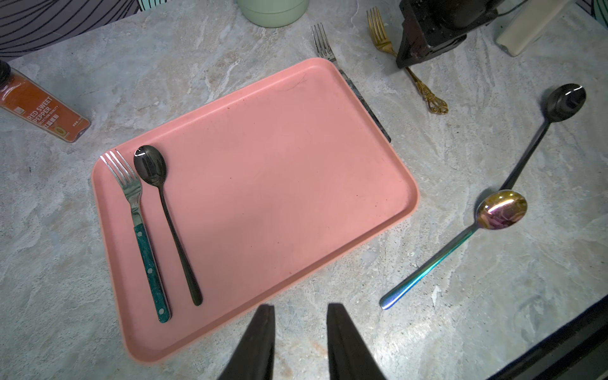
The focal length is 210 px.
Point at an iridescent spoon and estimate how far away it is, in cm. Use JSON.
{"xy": [503, 207], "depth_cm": 25.5}
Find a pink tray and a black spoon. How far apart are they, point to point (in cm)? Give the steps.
Pink tray: at (290, 181), depth ≈ 29.0 cm
Black spoon: at (150, 167), depth ≈ 28.6 cm
Offset across the image ≈ 18.8 cm
Depth offset = 29.0 - 28.6 = 0.4 cm
Distance = sqrt(offset across the image^2 + depth offset^2) = sqrt(18.8^2 + 0.4^2) = 18.8 cm
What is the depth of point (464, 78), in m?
0.340
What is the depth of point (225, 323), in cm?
23.2
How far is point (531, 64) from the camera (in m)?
0.345
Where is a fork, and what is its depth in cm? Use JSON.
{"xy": [127, 178], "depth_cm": 29.5}
